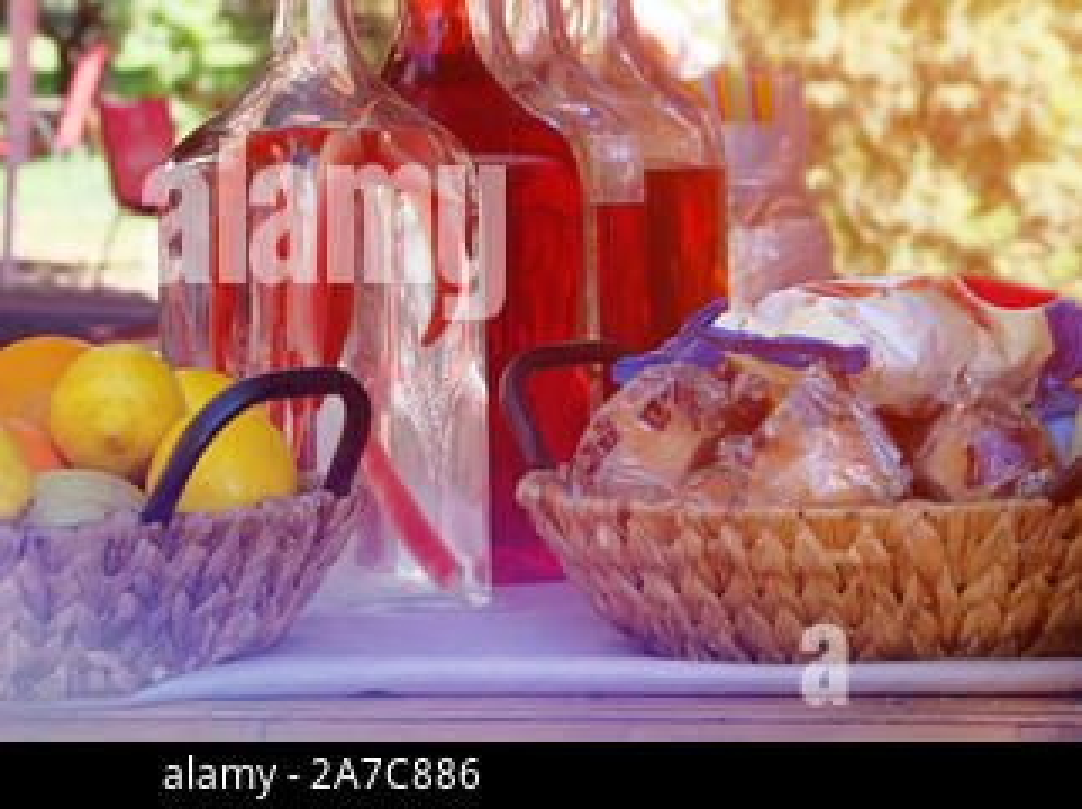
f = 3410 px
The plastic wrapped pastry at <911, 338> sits 1.41 m from the camera.
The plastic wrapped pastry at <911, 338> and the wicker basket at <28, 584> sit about 0.39 m from each other.
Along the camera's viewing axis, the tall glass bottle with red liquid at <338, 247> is 1.42 m out.
